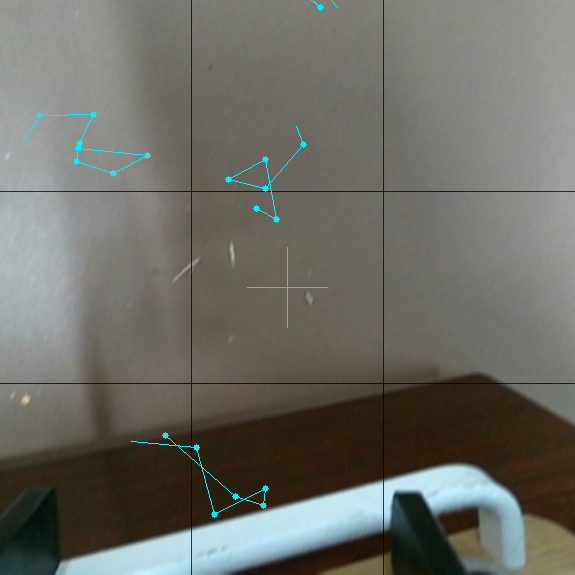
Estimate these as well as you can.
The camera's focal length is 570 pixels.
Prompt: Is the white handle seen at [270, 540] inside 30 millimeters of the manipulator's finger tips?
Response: Yes

